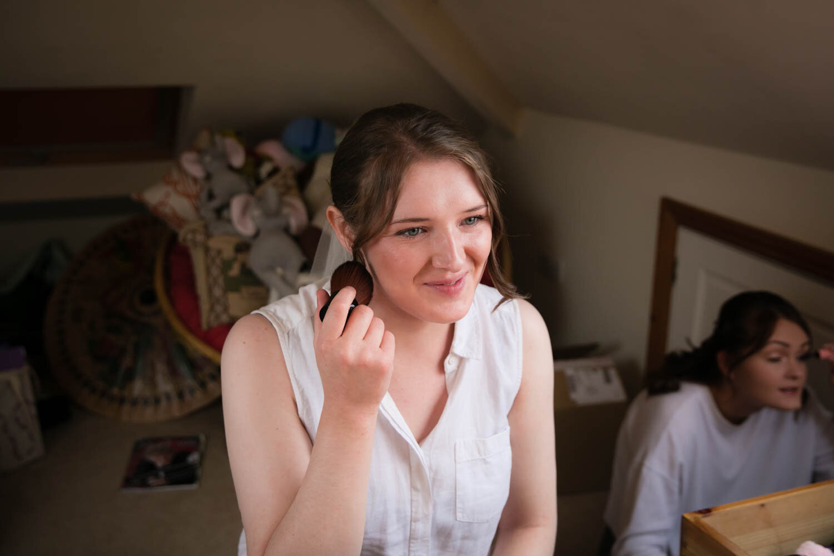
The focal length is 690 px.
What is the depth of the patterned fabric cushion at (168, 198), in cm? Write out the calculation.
Edge pixels: (157, 182), (200, 220)
Actual span ≈ 24.8 cm
Span in the image = √((200 − 157)² + (220 − 182)²) = 57 px
Depth = focal length × actual span / span in the image = 690 × 24.8 / 57 = 300.2 cm
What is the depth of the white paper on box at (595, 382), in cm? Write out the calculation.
Edge pixels: (555, 371), (618, 371)
Actual span ≈ 24.1 cm
Span in the image = 618 − 555 = 63 px
Depth = focal length × actual span / span in the image = 690 × 24.1 / 63 = 264.0 cm
